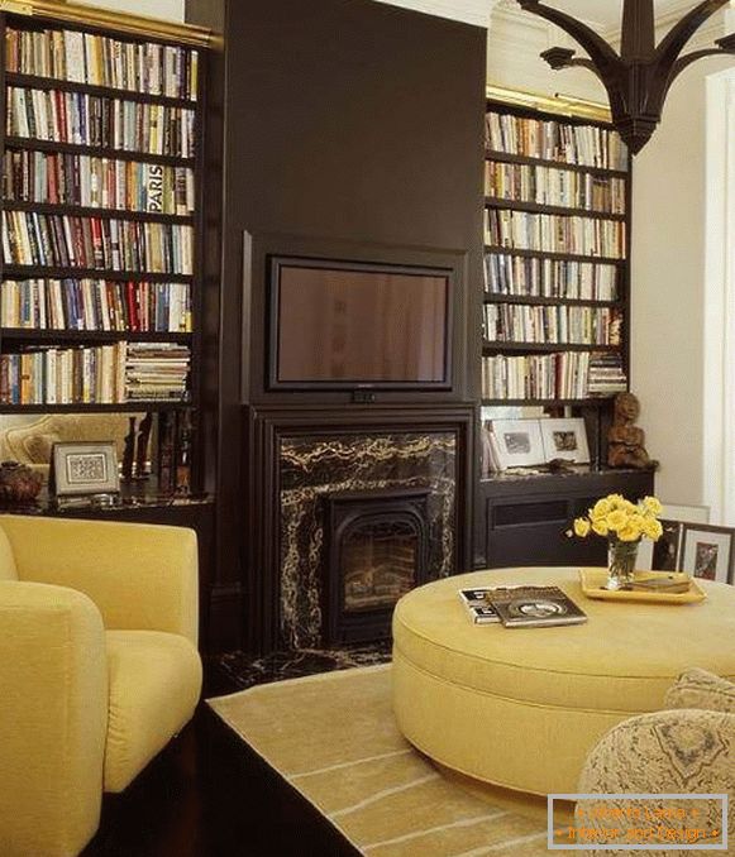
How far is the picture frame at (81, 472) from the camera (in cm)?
378.9
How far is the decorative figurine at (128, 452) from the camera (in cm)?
417.2
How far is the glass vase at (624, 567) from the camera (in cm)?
291.0
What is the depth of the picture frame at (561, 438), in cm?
521.5
